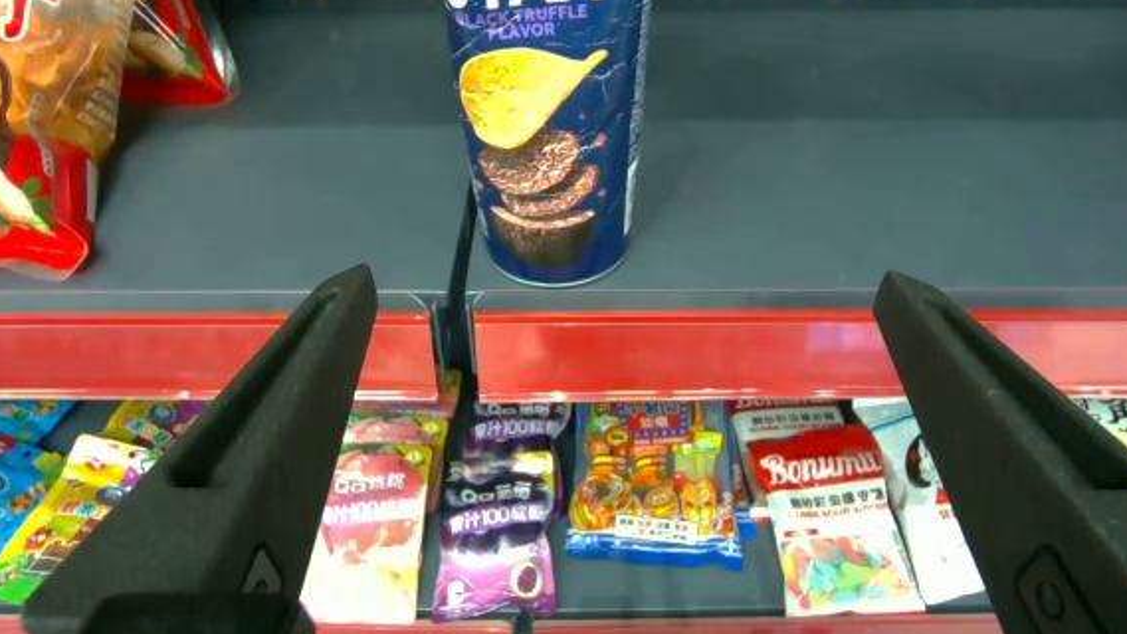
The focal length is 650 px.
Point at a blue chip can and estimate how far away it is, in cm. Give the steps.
Pixel: (543, 111)
Opposite edges: (462, 118), (640, 118)
Size in pixels = 640 - 462 = 178 px
Real size: about 6.5 cm
Distance from the camera = focal length * real size / size in pixels = 650 * 6.5 / 178 = 23.7 cm
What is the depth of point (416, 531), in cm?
61.3
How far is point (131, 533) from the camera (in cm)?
6.9
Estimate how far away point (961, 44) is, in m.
0.432
